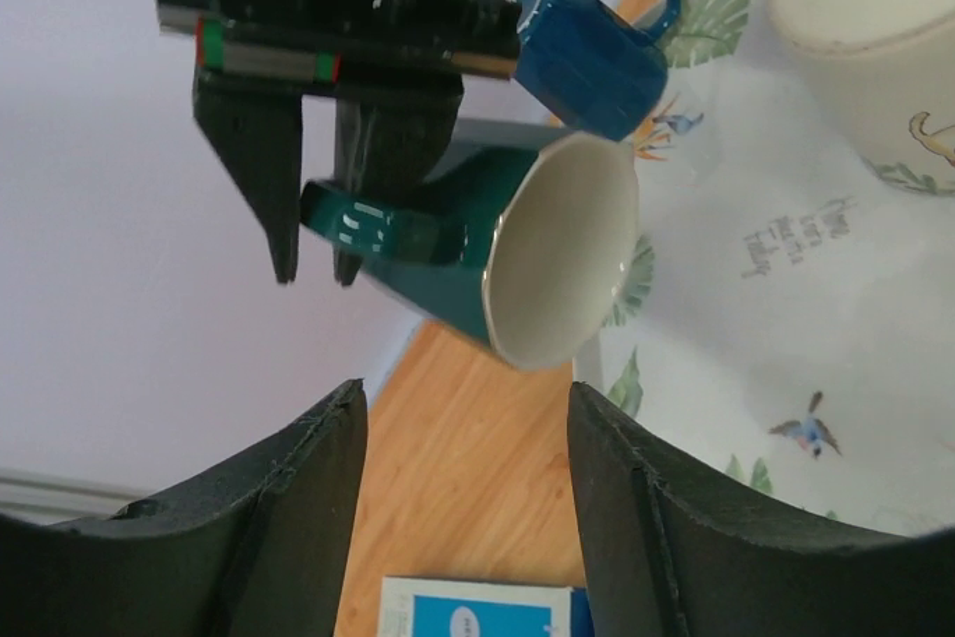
Prompt: How wide does the handle at 376,231 measure (centimeters)? Digits only.
Response: 1.6

Prompt: Determine the length of the handle at 376,231. Use centimeters. Digits only.
Response: 5.1

Prompt: Distance from camera: which is greater, the handle at 376,231 or the leaf-print tray at 824,345?
Response: leaf-print tray

